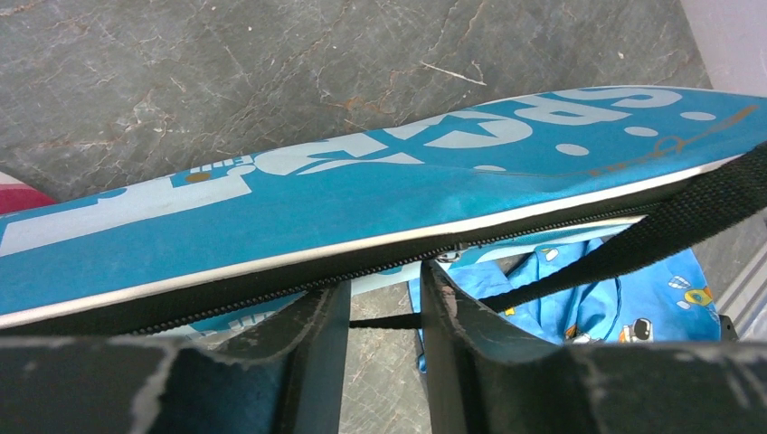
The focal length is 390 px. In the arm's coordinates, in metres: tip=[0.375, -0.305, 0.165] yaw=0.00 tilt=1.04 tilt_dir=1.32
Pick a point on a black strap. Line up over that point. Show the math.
Black strap: pixel (723, 198)
Spot straight below the gripper: (384, 267)
Gap right in the picture ≈ 0.102 m
Gap up in the picture ≈ 0.022 m
Picture right, in the arm's axes = (cos(yaw), sin(yaw)) = (cos(0.00), sin(0.00)) = (1.000, 0.000)
Picture up, in the arm's axes = (-sin(yaw), cos(yaw)) = (0.000, 1.000)
Move = gap right * picture right + gap up * picture up = 0.102 * (1.000, 0.000) + 0.022 * (0.000, 1.000) = (0.102, 0.022) m
New position = tip + move = (0.375, -0.305) + (0.102, 0.022) = (0.477, -0.283) m
Distance to move = sqrt(0.102^2 + 0.022^2) = 0.104 m
Lined up before moving (within 0.02 m)? 0.104 >= 0.02, so no
